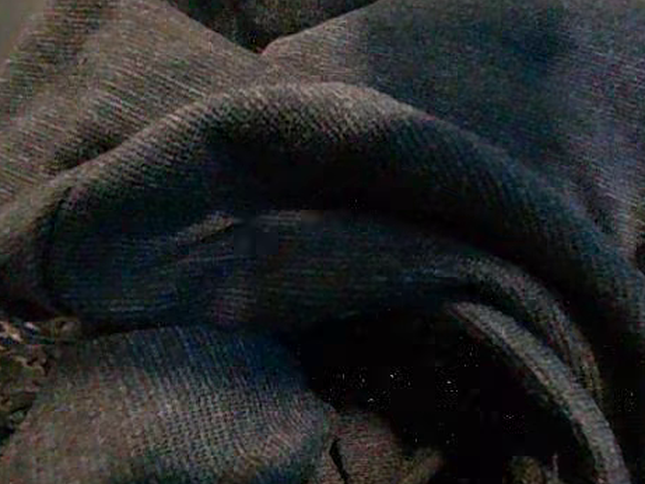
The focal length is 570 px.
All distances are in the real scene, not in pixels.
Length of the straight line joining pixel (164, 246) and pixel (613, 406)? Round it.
5 cm
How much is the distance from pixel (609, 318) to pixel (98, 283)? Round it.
6 cm
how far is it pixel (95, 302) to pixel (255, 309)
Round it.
2 cm
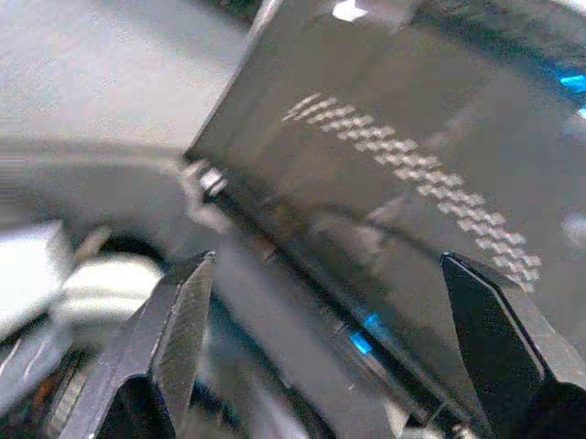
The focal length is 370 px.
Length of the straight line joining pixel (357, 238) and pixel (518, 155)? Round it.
14 cm
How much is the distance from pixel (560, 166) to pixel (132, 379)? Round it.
29 cm
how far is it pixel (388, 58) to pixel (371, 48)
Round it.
2 cm
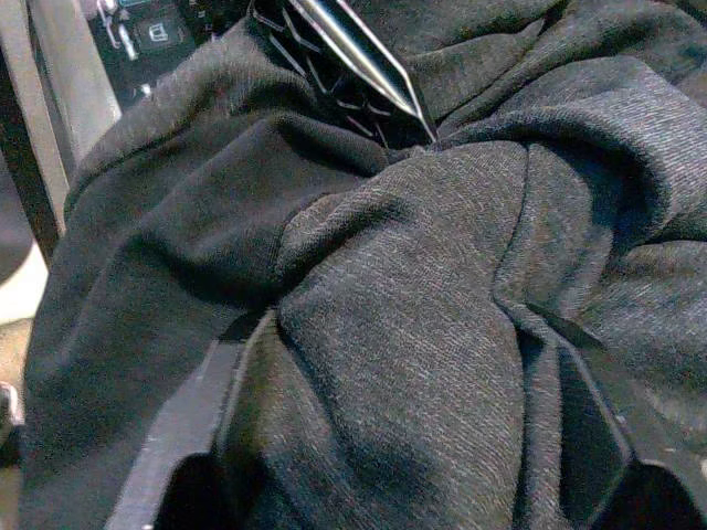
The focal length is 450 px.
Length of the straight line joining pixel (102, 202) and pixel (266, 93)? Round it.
6 cm
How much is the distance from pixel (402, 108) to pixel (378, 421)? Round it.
9 cm
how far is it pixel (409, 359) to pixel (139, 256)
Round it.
7 cm
